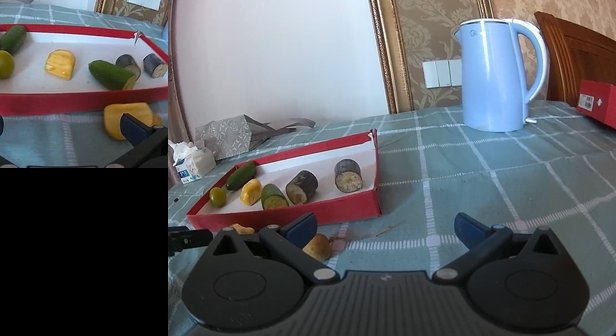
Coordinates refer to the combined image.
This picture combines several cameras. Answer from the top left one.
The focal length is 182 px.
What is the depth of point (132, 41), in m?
0.397
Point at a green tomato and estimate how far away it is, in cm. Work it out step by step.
Pixel: (1, 64)
Endpoints: (1, 50), (1, 79)
Size in pixels = 79 - 50 = 29 px
Physical size ≈ 3.7 cm
Depth = focal length × physical size / size in pixels = 182 × 3.7 / 29 = 23.2 cm
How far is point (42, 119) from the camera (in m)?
0.189
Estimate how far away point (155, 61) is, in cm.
28.6
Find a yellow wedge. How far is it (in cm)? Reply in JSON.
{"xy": [115, 117], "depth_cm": 17.6}
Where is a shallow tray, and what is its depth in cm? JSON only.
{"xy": [83, 102], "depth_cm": 19.2}
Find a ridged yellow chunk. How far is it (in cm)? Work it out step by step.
Pixel: (60, 68)
Endpoints: (47, 58), (74, 68)
Size in pixels = √((74 - 47)² + (68 - 58)²) = 29 px
Physical size ≈ 4.0 cm
Depth = focal length × physical size / size in pixels = 182 × 4.0 / 29 = 25.1 cm
